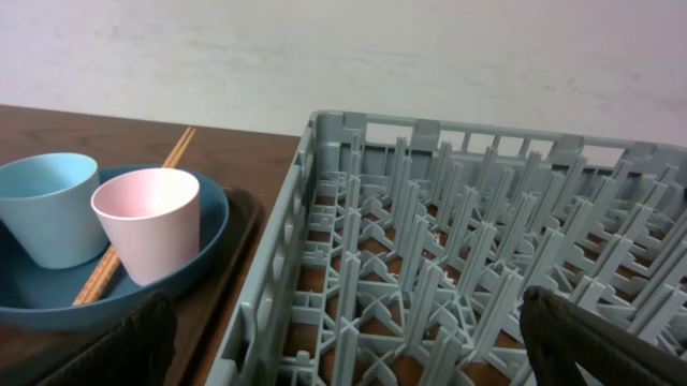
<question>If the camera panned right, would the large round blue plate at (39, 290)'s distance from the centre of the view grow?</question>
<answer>yes</answer>
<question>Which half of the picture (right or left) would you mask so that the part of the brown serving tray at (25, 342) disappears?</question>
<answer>left</answer>
